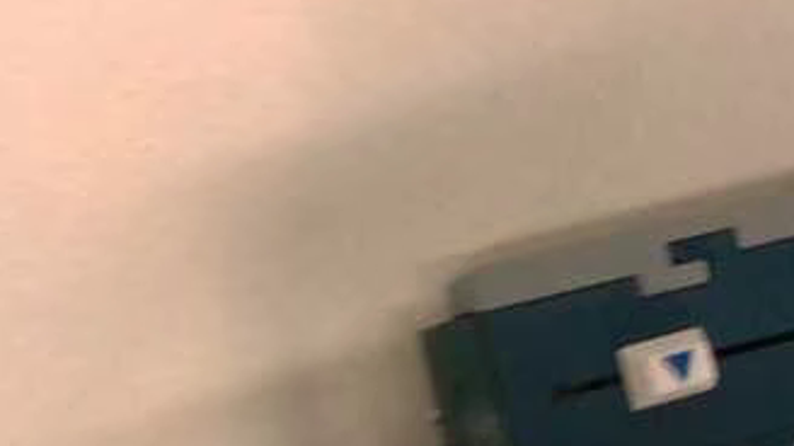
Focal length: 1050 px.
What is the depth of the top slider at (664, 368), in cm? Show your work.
Physical size: about 2.1 cm
Edge pixels: (623, 381), (716, 354)
Size in the image = sqrt((716 - 623)^2 + (381 - 354)^2) = 97 px
Distance = focal length * physical size / size in the image = 1050 * 2.1 / 97 = 22.7 cm
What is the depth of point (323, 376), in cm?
31.9
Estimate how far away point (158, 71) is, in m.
0.32
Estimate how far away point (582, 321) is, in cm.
23.7
